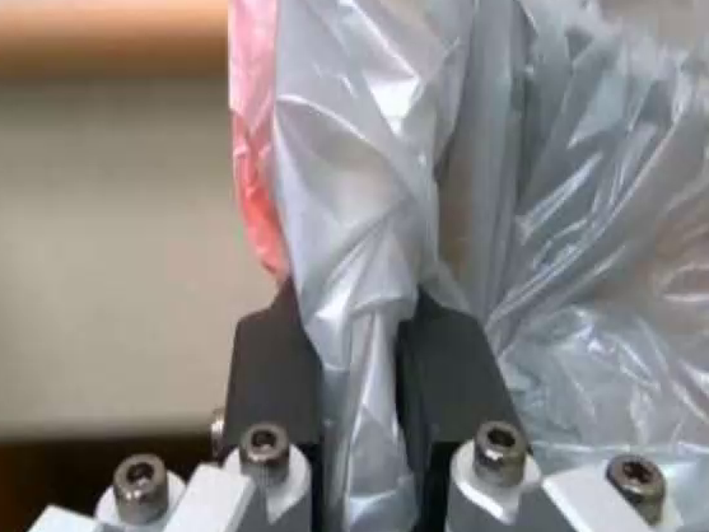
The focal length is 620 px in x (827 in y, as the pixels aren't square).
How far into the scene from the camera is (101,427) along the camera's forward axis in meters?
0.317

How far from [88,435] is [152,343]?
0.055 m

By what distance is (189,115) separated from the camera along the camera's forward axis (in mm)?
284

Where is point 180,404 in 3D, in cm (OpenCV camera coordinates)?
(-9.2, 5.4, 32.0)

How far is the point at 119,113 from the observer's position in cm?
27.9

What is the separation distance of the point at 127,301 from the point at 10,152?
0.246 feet

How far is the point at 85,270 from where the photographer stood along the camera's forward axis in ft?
0.970

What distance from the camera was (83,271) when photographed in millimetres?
296

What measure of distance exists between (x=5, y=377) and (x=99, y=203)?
0.290 feet

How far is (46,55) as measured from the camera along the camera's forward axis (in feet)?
0.841

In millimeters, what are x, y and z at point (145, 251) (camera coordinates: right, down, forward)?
(-102, -6, 297)

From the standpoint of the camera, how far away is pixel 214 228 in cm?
30.0

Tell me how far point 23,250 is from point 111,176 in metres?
0.053

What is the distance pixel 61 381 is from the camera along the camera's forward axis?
0.308 metres
